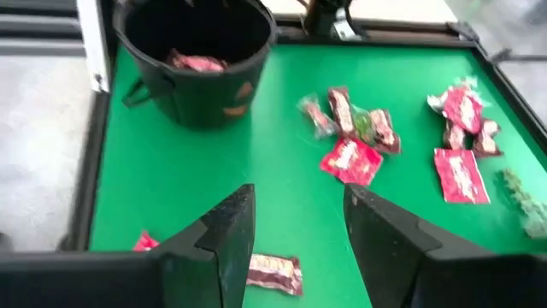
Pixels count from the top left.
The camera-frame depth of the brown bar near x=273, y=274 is 30 cm.
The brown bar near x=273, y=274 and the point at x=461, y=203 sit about 30 cm from each other.
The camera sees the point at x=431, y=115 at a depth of 49 cm.
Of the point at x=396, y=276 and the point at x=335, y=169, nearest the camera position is the point at x=396, y=276.
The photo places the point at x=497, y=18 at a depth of 243 cm.
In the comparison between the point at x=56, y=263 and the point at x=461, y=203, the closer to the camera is the point at x=56, y=263.
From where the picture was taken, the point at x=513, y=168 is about 46 cm away.
